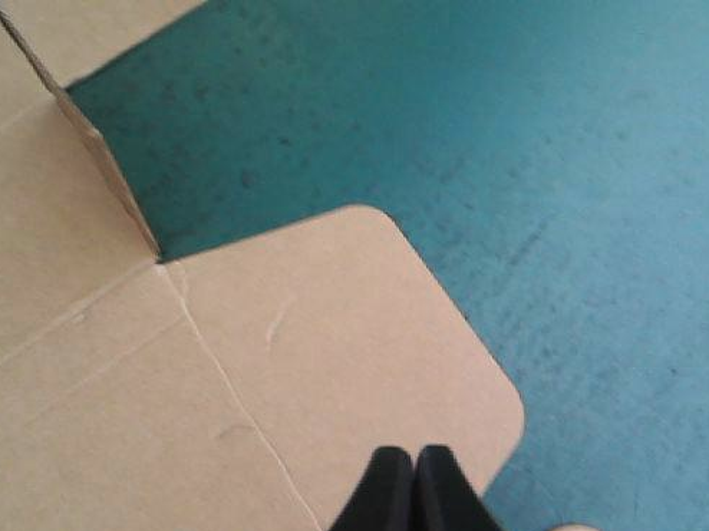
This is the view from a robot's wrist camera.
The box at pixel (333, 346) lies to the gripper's left.
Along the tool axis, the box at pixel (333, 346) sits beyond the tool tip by 0.181 m.
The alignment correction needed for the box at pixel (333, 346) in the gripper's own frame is 0.032 m left and 0.051 m down.
